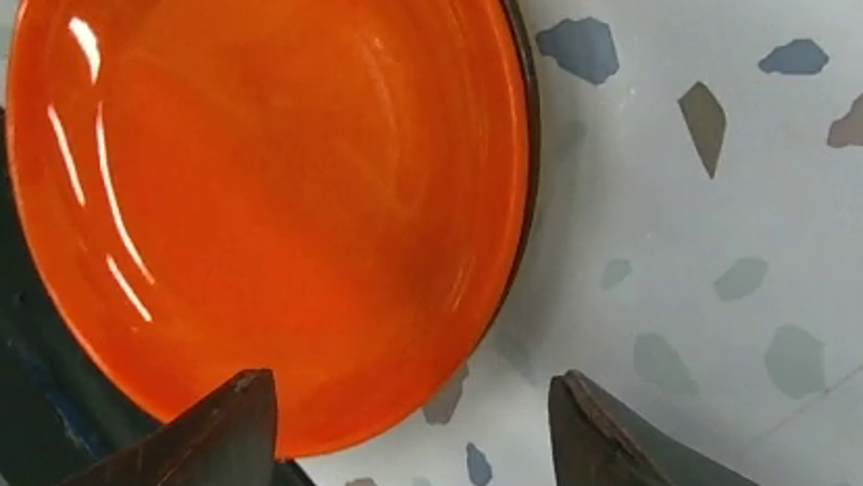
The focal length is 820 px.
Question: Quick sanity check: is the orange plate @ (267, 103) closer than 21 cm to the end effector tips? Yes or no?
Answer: Yes

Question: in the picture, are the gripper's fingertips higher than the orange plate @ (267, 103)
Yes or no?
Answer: No

